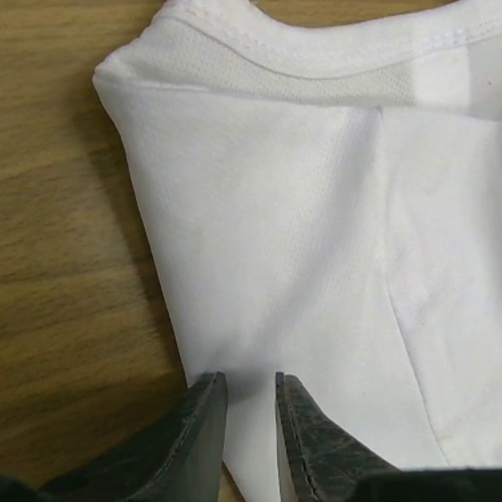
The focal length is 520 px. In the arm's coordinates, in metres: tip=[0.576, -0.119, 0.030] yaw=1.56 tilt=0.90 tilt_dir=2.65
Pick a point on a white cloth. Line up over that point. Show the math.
White cloth: at (378, 201)
Where the gripper would land: (243, 380)
Gap right in the picture ≈ 0.046 m
Gap up in the picture ≈ 0.054 m
Picture right, in the arm's axes = (cos(yaw), sin(yaw)) = (cos(1.56), sin(1.56)) = (0.011, 1.000)
Picture up, in the arm's axes = (-sin(yaw), cos(yaw)) = (-1.000, 0.011)
Move = gap right × picture right + gap up × picture up = 0.046 × (0.011, 1.000) + 0.054 × (-1.000, 0.011) = (-0.053, 0.047) m
New position = tip + move = (0.576, -0.119) + (-0.053, 0.047) = (0.523, -0.072) m
Distance to move = √((-0.053)² + 0.047²) = 0.071 m
Lined up already (within 0.02 m)? 0.071 ≥ 0.02, so no
